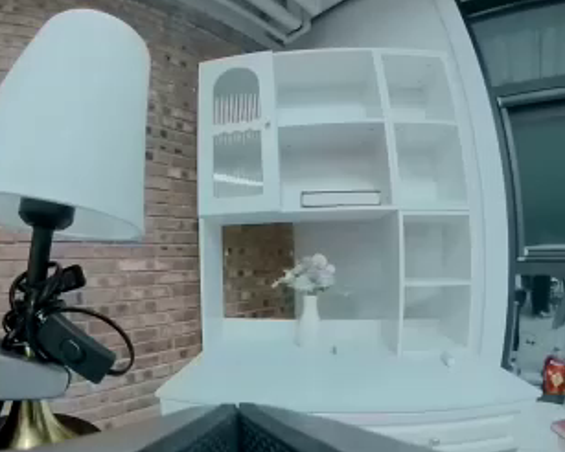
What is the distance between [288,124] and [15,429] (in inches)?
40.87

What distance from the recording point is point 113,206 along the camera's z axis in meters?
0.16

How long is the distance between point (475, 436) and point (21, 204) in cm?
91.0

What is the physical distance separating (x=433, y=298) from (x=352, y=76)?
3.309 feet

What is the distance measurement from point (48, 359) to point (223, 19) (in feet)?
6.17

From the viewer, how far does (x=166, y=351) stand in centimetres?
103.1

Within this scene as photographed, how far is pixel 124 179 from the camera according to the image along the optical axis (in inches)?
6.64

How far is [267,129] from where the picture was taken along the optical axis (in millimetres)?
976

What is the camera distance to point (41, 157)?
0.12 meters

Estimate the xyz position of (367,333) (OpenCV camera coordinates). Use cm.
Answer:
(35.9, 43.4, 108.0)

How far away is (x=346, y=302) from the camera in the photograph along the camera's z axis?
4.983ft

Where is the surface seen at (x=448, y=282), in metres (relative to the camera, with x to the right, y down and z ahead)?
(0.578, 0.177, 0.896)

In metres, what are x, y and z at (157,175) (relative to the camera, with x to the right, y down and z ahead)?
(-0.521, -0.227, 1.106)

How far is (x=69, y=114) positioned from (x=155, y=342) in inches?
43.31

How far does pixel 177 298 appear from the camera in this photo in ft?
3.63

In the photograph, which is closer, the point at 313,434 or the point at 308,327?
the point at 313,434

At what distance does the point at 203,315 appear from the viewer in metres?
0.93

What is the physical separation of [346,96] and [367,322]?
98.1cm

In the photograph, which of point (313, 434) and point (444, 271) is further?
point (444, 271)

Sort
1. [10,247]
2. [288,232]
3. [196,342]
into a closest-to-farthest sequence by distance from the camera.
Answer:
1. [10,247]
2. [196,342]
3. [288,232]

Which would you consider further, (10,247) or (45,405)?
(10,247)

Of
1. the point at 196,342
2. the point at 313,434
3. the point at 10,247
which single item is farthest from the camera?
the point at 196,342

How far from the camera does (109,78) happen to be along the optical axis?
0.16 meters
